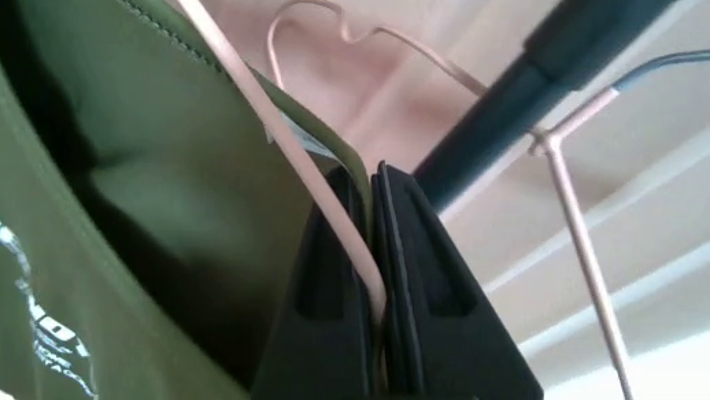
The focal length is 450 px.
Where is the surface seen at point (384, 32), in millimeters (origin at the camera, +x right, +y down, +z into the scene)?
(23, -134, 356)

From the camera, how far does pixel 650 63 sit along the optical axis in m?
0.402

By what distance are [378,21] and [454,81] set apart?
0.096m

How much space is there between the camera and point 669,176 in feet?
1.795

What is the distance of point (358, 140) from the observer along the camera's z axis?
0.447m

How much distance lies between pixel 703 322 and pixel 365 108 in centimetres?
68.3

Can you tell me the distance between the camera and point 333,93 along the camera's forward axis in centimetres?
40.1

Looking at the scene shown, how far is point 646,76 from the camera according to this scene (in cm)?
43.3

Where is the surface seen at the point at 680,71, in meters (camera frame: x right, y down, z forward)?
(0.312, -0.123, 0.438)

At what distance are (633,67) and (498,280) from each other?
1.221 feet

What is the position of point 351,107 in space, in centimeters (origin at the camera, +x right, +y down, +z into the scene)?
(-0.4, -8.6, 41.5)

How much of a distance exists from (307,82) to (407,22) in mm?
99

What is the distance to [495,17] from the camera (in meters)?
0.355

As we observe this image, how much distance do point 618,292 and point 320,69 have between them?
1.990ft

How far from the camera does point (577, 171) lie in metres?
0.547

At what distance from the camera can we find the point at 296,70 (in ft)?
1.246

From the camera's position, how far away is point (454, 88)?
411mm
